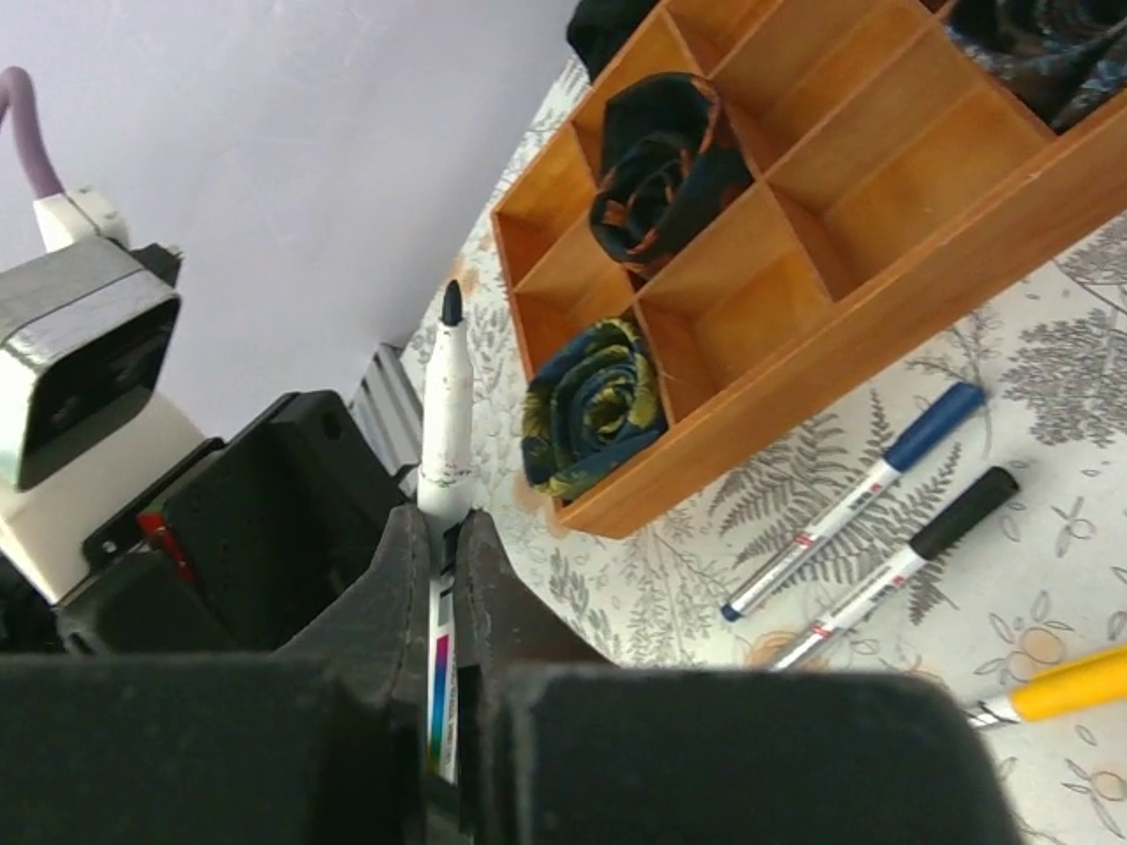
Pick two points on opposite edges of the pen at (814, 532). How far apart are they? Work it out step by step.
True size ≈ 14.0 cm
Edges: (723, 616), (976, 386)
Size in the image = √((976 - 723)² + (616 - 386)²) = 342 px
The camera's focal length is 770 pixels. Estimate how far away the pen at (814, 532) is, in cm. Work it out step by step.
Depth = focal length · true size / size in the image = 770 · 14.0 / 342 = 31.5 cm
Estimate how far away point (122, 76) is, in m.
0.573
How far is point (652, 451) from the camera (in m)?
0.359
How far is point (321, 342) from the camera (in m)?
0.755
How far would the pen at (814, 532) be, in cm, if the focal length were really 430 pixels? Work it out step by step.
Depth = focal length · true size / size in the image = 430 · 14.0 / 342 = 17.6 cm
